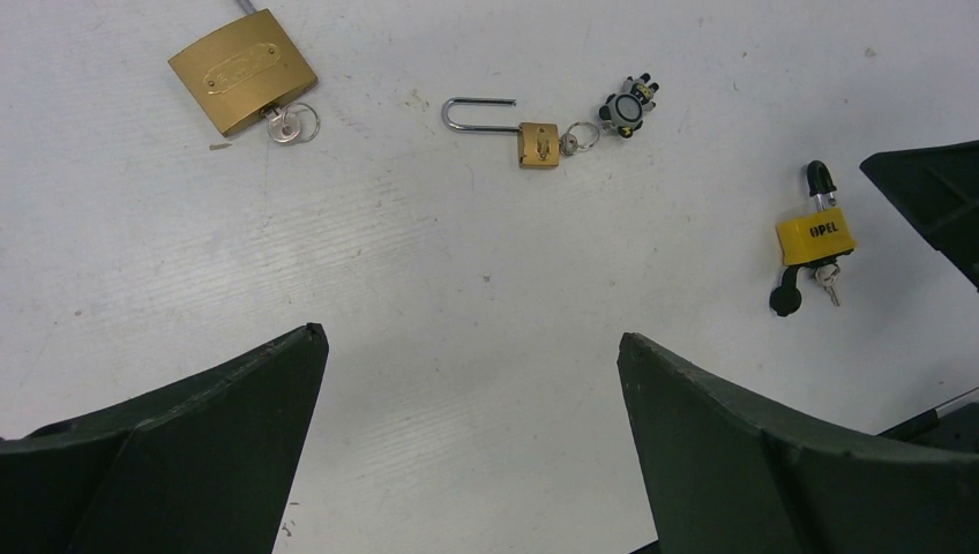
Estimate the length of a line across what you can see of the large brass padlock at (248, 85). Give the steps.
Actual size ≈ 6.5 cm
Edge pixels: (208, 115), (297, 51)
Apparent size = sqrt((297 - 208)^2 + (115 - 51)^2) = 110 px
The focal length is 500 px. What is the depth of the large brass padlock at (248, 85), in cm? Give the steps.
Depth = focal length * actual size / apparent size = 500 * 6.5 / 110 = 29.5 cm
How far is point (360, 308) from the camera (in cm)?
32.0
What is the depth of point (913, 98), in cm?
44.2
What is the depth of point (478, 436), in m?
0.34
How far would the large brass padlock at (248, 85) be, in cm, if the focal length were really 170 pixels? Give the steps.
Depth = focal length * actual size / apparent size = 170 * 6.5 / 110 = 10.0 cm
